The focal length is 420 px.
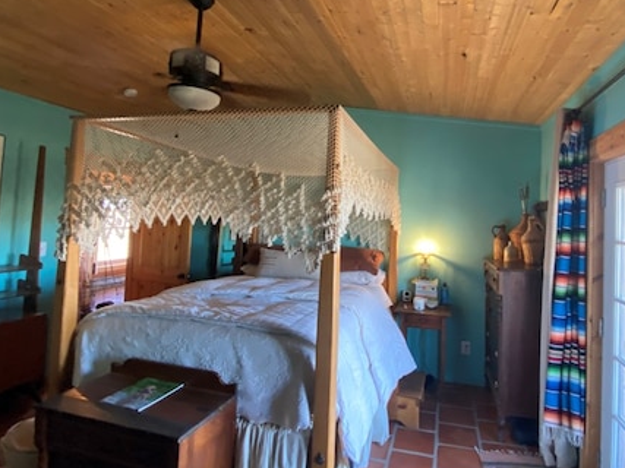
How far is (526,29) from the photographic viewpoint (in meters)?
1.75

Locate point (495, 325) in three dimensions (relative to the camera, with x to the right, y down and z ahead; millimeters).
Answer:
(1407, 689, 3098)

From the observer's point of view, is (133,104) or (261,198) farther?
(133,104)

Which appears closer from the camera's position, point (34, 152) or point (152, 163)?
point (152, 163)

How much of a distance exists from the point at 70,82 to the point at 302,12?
2.20 meters

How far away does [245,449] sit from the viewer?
1.93 metres

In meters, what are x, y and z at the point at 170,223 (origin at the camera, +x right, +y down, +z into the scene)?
(-1.47, -0.14, 4.62)

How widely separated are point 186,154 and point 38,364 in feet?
7.53

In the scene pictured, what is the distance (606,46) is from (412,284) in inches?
98.2

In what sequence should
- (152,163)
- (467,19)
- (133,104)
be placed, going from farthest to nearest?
(133,104) → (152,163) → (467,19)

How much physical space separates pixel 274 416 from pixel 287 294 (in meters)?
1.04

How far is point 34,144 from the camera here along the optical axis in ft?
12.3

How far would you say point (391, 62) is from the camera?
8.03ft

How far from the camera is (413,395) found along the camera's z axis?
10.0 ft

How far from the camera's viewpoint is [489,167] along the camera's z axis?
3611 mm

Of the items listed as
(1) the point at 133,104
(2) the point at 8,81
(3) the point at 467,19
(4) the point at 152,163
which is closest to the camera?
(3) the point at 467,19

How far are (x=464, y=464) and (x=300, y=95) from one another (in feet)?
9.53

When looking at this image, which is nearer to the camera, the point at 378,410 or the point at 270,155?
the point at 270,155

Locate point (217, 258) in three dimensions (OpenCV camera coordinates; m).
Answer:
(-0.95, 0.23, 4.47)

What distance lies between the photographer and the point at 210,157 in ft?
6.51

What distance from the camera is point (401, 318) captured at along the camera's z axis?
3585 mm

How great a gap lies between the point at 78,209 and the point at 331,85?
1923 millimetres

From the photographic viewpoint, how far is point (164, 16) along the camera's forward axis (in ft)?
7.21
